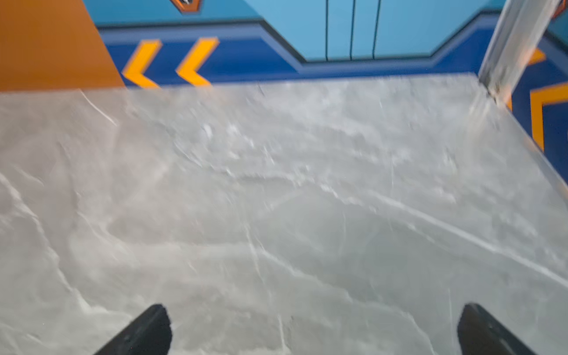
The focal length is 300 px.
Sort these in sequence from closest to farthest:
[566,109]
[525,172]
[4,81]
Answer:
1. [525,172]
2. [566,109]
3. [4,81]

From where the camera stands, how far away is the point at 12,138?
0.404m

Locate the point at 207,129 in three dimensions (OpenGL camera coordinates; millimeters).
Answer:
(-95, 59, -384)

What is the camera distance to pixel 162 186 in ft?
1.093

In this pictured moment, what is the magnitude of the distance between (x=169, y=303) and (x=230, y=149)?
165 millimetres

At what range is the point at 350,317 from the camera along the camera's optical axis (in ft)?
0.765

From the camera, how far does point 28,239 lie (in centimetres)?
30.9

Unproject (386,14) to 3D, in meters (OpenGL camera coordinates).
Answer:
(0.146, 0.217, -0.388)

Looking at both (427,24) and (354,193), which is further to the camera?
(427,24)

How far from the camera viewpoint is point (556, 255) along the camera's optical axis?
0.788 ft

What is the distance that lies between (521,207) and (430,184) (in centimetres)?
8.6

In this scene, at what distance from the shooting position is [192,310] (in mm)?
251

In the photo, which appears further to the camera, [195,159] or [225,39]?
[225,39]

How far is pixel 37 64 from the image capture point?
0.470 metres

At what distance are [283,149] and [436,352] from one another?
231mm

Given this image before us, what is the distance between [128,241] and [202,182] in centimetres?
8.3

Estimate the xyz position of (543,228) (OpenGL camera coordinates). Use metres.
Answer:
(0.241, -0.044, -0.256)

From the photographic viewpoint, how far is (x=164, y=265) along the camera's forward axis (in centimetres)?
27.7

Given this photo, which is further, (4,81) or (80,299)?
(4,81)

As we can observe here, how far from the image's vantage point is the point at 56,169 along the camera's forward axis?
36.3 centimetres

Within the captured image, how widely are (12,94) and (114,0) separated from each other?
0.712 ft

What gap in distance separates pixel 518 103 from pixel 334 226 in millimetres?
360

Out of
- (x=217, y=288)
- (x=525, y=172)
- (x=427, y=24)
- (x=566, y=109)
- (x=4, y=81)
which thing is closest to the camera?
(x=217, y=288)
